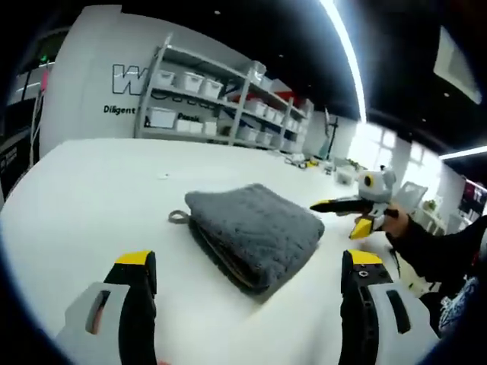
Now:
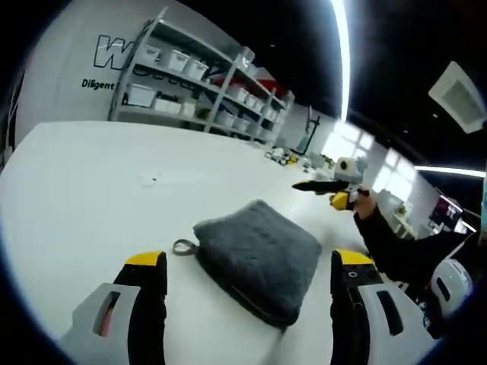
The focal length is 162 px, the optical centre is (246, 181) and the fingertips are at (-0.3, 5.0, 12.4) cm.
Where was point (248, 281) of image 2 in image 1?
[235, 248]
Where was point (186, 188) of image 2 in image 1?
[195, 182]
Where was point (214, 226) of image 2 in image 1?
[204, 198]
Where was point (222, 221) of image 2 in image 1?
[213, 195]
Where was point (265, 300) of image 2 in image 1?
[249, 265]
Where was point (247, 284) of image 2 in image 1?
[234, 251]
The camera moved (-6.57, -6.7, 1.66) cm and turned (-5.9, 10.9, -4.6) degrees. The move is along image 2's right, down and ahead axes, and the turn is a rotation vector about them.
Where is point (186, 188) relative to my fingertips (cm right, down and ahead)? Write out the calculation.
Same point in image 1: (195, 182)
Lens distortion: small
Without the rotation = (195, 182) rotated by (5.9, -10.9, 4.6) degrees = (159, 159)
Disparity in y = 159 - 188 = -29 px
Pixels from centre = 159 - 181 = -22 px
Depth = (focal length * move down - pixels from centre * move ahead) / disparity = (162 * (-6.7) - (-22) * 1.66) / (-29) = (-1085.4 - (-36.52)) / (-29) = -1048.88 / (-29) = 36.2 cm
Right of the camera ≈ -14.0 cm
Down from the camera ≈ 1.6 cm
Offset = (right, down, depth) - fingertips = (-14.0, 1.6, 36.2) - (-0.3, 5.0, 12.4) = (-13.7, -3.4, 23.8) cm
Is that point where the fingertips would close? no
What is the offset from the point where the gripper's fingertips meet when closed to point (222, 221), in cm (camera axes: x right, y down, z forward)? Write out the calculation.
Same point in image 1: (213, 195)
Lens distortion: small
Without the rotation = (213, 195) rotated by (5.9, -10.9, 4.6) degrees = (179, 174)
Disparity in y = 174 - 221 = -47 px
Pixels from centre = 174 - 181 = -7 px
Depth = (focal length * move down - pixels from centre * move ahead) / disparity = (162 * (-6.7) - (-7) * 1.66) / (-47) = (-1085.4 - (-11.62)) / (-47) = -1073.78 / (-47) = 22.8 cm
Right of the camera = (x - centre x) * depth / focal length = (222 - 246) * 22.8 / 162 = -3.4 cm
Down from the camera = (y - centre y) * depth / focal length = (221 - 181) * 22.8 / 162 = 5.6 cm
Offset = (right, down, depth) - fingertips = (-3.4, 5.6, 22.8) - (-0.3, 5.0, 12.4) = (-3.1, 0.6, 10.4) cm
Is that point where the fingertips would close? no
